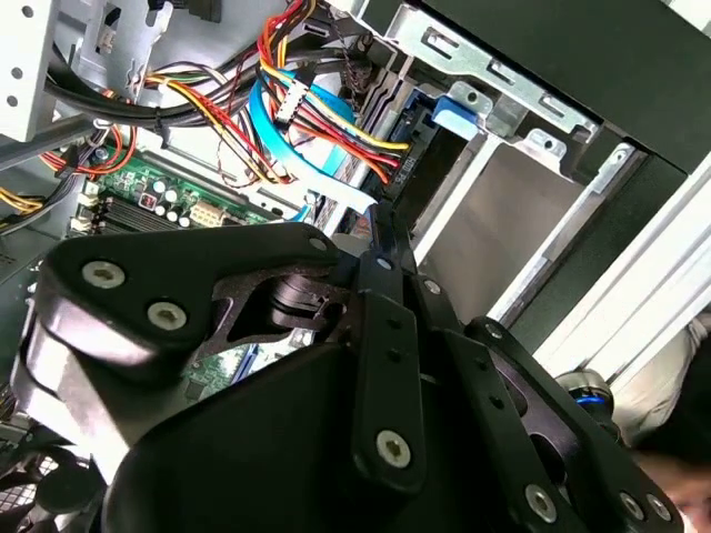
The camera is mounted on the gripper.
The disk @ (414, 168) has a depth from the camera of 16.6 cm.
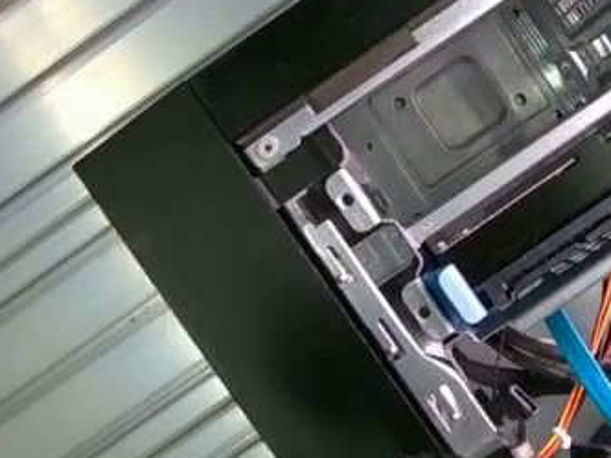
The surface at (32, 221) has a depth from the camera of 37.5 cm.
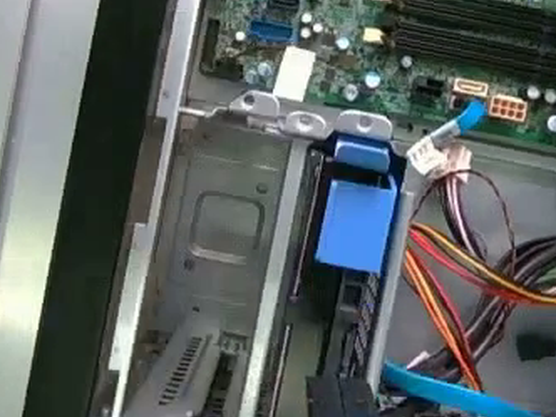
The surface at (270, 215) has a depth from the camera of 36.1 cm.
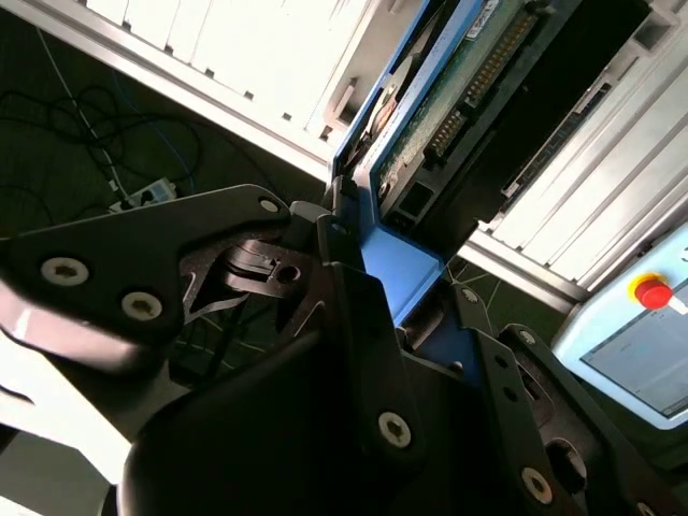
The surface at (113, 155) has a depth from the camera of 129.6 cm.
